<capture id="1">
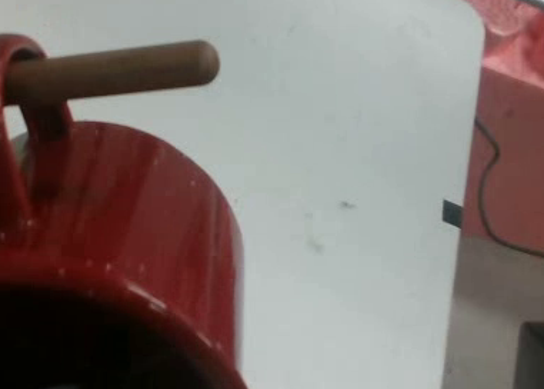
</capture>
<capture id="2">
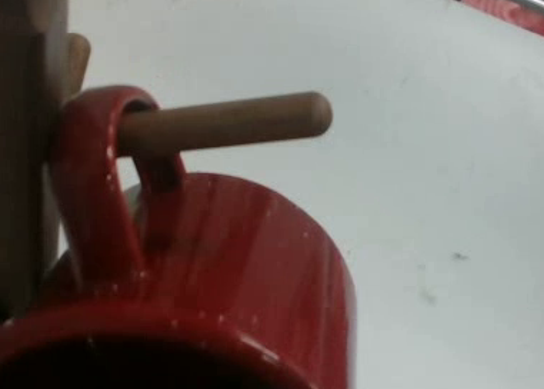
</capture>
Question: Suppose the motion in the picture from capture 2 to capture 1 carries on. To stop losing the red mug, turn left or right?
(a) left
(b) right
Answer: a

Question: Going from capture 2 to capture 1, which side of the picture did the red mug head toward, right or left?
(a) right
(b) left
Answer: b

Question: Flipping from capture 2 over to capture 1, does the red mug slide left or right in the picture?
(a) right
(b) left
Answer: b

